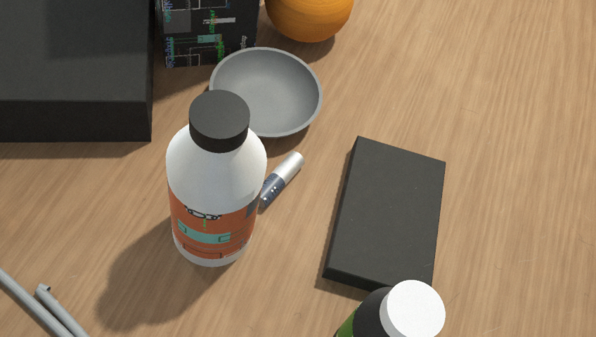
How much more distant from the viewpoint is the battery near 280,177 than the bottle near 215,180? around 4.7 inches
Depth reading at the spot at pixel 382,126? around 17.9 inches
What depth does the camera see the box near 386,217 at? around 15.2 inches
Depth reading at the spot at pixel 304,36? around 18.0 inches
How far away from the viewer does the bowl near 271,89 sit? around 17.7 inches
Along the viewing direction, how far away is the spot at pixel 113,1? around 16.1 inches
